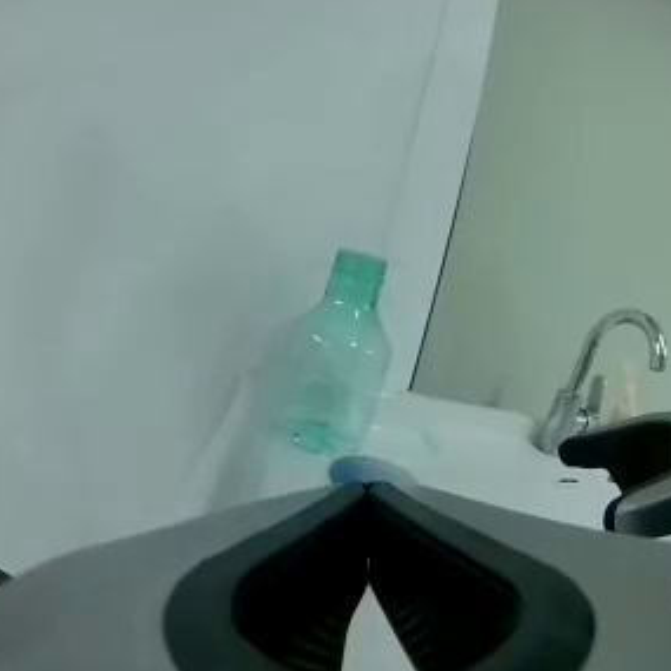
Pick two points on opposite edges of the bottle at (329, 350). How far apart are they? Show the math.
Actual span ~ 12.7 cm
Endpoints: (282, 337), (386, 366)
Span in the image = sqrt((386 - 282)**2 + (366 - 337)**2) = 108 px
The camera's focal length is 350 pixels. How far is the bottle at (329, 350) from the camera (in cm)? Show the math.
Distance = focal length * actual span / span in the image = 350 * 12.7 / 108 = 41.2 cm
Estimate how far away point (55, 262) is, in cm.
49.1
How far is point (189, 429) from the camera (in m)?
0.537
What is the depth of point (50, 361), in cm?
50.3
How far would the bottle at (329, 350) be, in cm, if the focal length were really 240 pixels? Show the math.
Distance = focal length * actual span / span in the image = 240 * 12.7 / 108 = 28.2 cm
